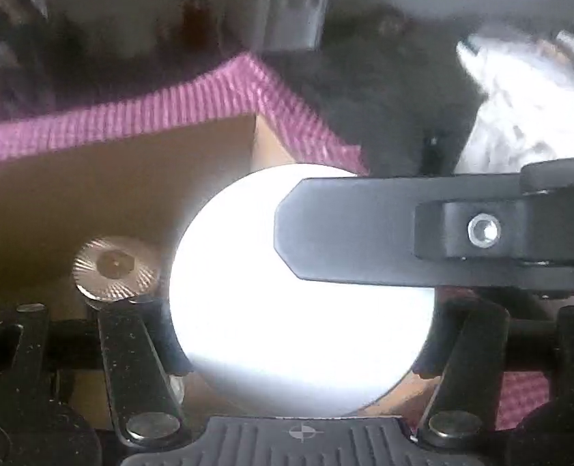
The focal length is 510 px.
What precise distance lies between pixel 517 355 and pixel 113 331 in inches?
3.08

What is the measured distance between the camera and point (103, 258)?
1.013 feet

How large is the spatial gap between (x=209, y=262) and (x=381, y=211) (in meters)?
0.036

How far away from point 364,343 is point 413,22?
6.969 ft

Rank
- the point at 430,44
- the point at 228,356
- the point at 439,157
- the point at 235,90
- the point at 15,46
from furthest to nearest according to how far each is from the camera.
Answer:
the point at 430,44 > the point at 15,46 > the point at 439,157 > the point at 235,90 > the point at 228,356

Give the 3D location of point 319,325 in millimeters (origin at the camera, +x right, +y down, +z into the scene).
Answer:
(6, 17, 96)

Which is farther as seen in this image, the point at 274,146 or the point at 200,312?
the point at 274,146

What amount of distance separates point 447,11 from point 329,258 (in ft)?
7.562

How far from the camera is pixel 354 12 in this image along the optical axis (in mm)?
1872

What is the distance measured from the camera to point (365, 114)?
4.789 feet

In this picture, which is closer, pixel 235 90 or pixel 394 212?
pixel 394 212

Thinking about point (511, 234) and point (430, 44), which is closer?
point (511, 234)

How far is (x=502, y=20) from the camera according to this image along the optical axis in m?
2.224

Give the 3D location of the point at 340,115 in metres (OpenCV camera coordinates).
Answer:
(0.152, -0.333, 1.430)

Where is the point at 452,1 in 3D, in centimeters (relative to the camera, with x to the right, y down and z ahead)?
(73.5, -100.8, 201.9)

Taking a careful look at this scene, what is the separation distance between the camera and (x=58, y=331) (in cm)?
9.7

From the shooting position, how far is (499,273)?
0.066 metres

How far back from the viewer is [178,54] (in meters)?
1.539

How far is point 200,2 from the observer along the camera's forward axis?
1.480m

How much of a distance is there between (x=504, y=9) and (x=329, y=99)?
1.359 metres

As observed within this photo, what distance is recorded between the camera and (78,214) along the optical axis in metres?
0.328

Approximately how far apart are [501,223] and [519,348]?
0.042 metres

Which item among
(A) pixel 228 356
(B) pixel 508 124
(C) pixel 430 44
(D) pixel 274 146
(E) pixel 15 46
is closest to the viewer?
(A) pixel 228 356
